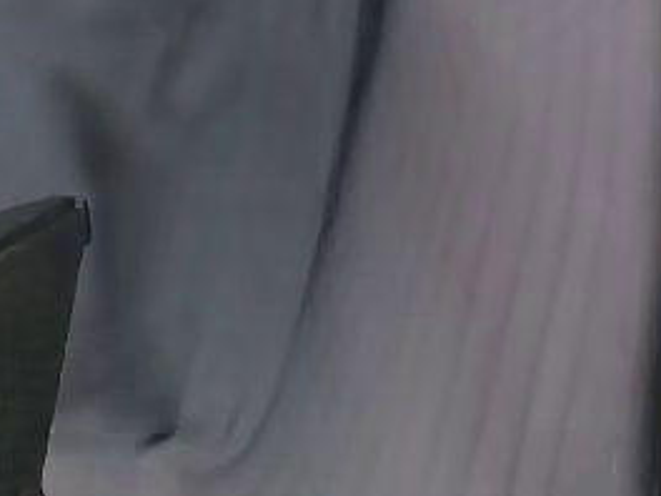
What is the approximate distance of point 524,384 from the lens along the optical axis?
11.4 centimetres

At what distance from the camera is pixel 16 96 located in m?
0.132

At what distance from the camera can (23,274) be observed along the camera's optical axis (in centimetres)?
8.5

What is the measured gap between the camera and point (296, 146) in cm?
15.5

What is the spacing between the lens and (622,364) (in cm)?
9.9

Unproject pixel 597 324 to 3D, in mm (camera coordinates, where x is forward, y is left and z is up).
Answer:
(102, -27, -8)

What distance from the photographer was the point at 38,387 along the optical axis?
91mm

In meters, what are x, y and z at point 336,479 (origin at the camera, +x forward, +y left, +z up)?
(0.162, -0.001, -0.037)

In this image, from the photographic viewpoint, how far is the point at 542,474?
0.364ft

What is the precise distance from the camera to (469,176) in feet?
0.418

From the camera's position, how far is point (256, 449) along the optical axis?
0.177 m

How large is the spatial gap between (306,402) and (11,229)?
0.286 feet

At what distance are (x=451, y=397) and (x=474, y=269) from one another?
0.70 inches

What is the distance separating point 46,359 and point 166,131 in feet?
0.184

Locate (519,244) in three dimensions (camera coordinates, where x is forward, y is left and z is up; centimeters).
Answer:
(11.6, -2.2, 0.1)
